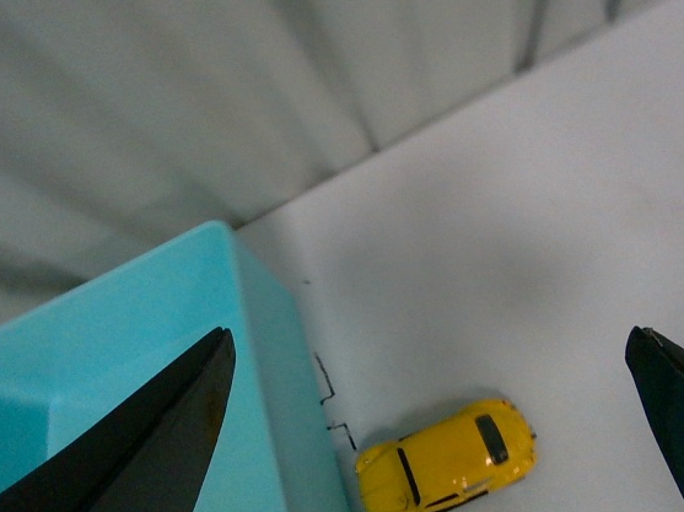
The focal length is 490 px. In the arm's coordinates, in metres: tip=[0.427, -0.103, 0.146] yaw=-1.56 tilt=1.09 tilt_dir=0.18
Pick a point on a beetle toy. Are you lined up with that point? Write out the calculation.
Beetle toy: at (446, 457)
Spot straight below the gripper: (497, 448)
Offset right in the image ≈ -0.026 m
Offset up in the image ≈ -0.005 m
Image right, in the arm's axes = (cos(yaw), sin(yaw)) = (cos(-1.56), sin(-1.56)) = (0.011, -1.000)
Image up, in the arm's axes = (-sin(yaw), cos(yaw)) = (1.000, 0.011)
Move = offset right * image right + offset up * image up = -0.026 * (0.011, -1.000) + (-0.005) * (1.000, 0.011) = (-0.005, 0.026) m
Target = tip + move = (0.427, -0.103) + (-0.005, 0.026) = (0.422, -0.077) m
Length of the move = sqrt((-0.005)^2 + 0.026^2) = 0.026 m
Lined up (within 0.02 m)? 0.026 >= 0.02, so no
